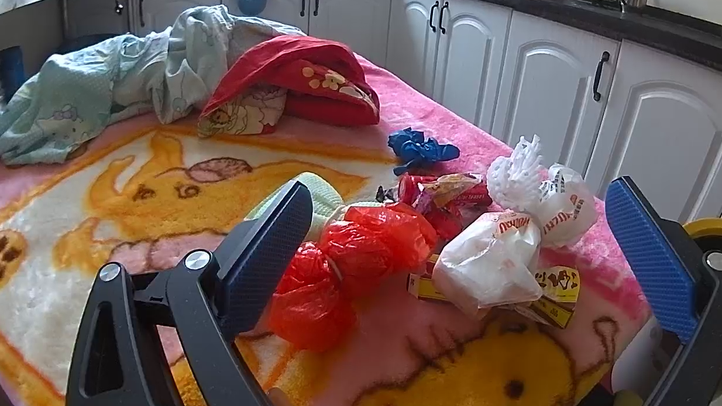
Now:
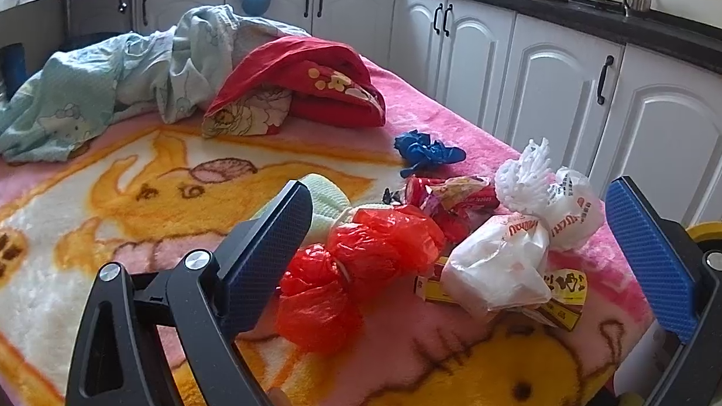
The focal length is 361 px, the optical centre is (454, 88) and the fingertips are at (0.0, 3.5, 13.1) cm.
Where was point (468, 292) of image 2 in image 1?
[460, 290]
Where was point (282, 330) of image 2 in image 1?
[275, 327]
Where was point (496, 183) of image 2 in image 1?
[488, 180]
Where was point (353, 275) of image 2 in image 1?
[344, 273]
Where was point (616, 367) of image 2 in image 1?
[611, 365]
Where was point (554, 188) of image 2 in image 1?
[547, 185]
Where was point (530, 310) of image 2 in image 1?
[523, 308]
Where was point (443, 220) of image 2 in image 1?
[436, 217]
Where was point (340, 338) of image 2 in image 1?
[333, 335]
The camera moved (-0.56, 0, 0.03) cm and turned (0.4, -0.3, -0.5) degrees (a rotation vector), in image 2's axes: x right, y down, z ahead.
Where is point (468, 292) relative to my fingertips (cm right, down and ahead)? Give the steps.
Match in image 1: (460, 290)
Lens distortion: too large to triangulate
Depth: about 19.9 cm
Right of the camera: about 0.9 cm
Down from the camera: about 12.8 cm
From the fingertips = (right, down, depth) - fingertips = (0.9, 12.8, 19.9) - (0.0, 3.5, 13.1) = (0.9, 9.3, 6.8) cm
Between the fingers? no
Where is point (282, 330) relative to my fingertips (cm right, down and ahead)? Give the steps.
Match in image 1: (275, 327)
Lens distortion: too large to triangulate
Depth: about 16.2 cm
Right of the camera: about -10.3 cm
Down from the camera: about 14.6 cm
From the fingertips = (right, down, depth) - fingertips = (-10.3, 14.6, 16.2) - (0.0, 3.5, 13.1) = (-10.3, 11.1, 3.1) cm
Between the fingers? no
